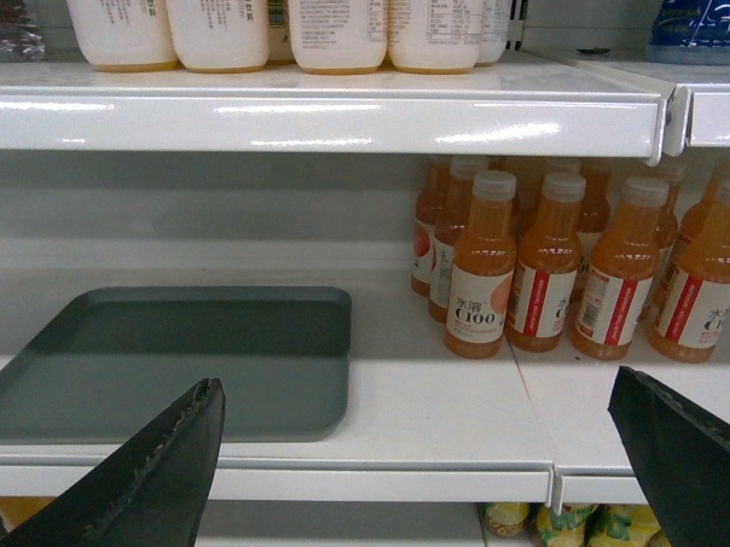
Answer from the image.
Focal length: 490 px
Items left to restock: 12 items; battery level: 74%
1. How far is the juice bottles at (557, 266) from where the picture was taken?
Around 483 mm.
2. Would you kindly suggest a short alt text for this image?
Store shelves viewed from a robot gripper
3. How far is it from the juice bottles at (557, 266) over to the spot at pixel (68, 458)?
Close to 479 mm.
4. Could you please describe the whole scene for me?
The photo shows white shelves with a dark grey-green tray on the left of the middle shelf and a group of orange-brown bottles on the right. More containers stand on the shelf above, and some yellow and green items are partly visible below. Two dark gripper fingers reach in from the lower corners.
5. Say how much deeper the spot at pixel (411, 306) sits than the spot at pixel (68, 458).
I'd say 201 mm.
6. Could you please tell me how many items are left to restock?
12 items
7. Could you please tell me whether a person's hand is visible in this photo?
No, there is no person's hand in view.
